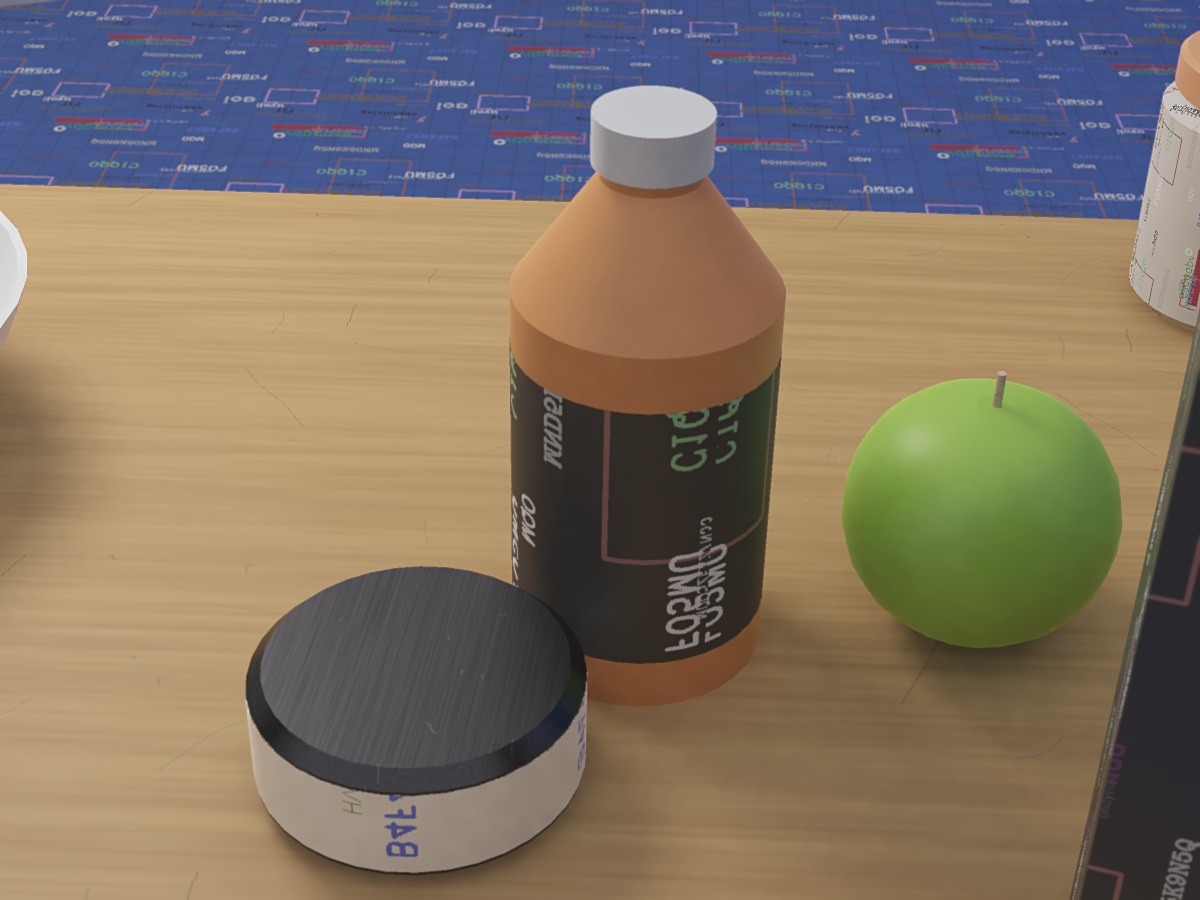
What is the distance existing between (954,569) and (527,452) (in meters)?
0.116

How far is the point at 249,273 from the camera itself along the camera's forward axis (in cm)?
71.5

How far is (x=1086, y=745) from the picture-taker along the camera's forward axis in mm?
511

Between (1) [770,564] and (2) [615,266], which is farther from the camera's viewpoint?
(1) [770,564]

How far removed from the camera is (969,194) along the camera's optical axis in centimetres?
285.2

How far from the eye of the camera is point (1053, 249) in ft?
2.432

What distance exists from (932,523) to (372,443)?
0.658ft

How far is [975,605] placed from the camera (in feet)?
1.668

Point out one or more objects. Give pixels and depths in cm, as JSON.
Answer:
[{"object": "bottle", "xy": [646, 408], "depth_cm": 46.7}]

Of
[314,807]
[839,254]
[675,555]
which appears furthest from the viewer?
[839,254]

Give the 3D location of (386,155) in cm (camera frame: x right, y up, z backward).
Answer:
(-32.3, 44.6, -292.7)

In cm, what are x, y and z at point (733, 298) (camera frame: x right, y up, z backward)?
(3.2, 3.7, -46.6)

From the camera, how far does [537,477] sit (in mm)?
494

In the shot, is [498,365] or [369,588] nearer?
[369,588]

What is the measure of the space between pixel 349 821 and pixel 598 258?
0.479 ft

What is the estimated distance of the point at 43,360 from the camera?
0.662 m

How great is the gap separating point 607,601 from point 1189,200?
0.939 feet

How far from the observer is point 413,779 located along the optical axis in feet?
1.472
